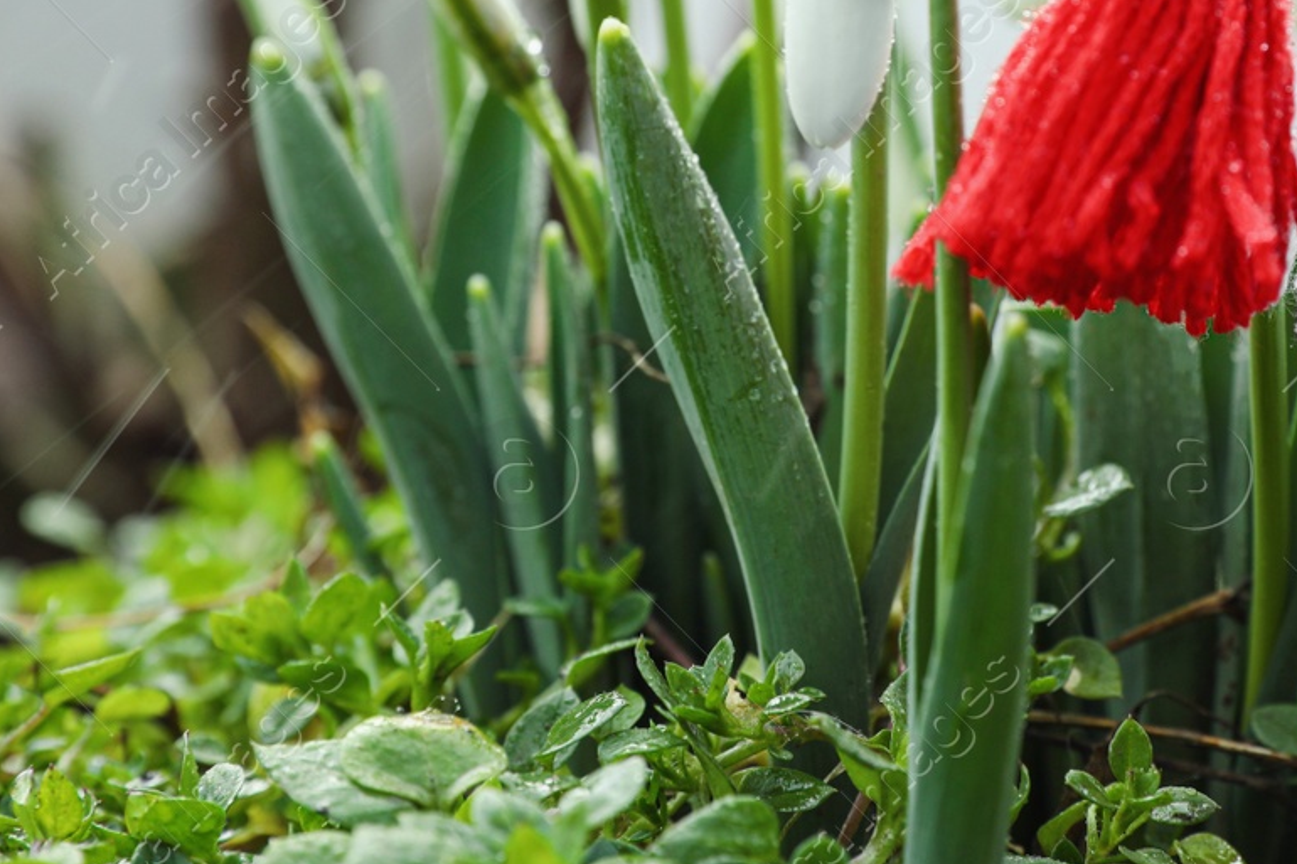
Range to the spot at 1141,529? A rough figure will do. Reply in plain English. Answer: Looking through the camera, the spot at 1141,529 is about 21 centimetres away.
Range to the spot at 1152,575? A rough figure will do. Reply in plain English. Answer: Looking through the camera, the spot at 1152,575 is about 21 centimetres away.
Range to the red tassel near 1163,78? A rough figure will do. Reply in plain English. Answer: Looking through the camera, the red tassel near 1163,78 is about 15 centimetres away.
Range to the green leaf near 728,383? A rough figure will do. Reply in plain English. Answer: Looking through the camera, the green leaf near 728,383 is about 18 centimetres away.
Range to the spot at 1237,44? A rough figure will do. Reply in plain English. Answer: Looking through the camera, the spot at 1237,44 is about 15 centimetres away.
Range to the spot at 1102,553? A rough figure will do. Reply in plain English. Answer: Looking through the camera, the spot at 1102,553 is about 21 centimetres away.
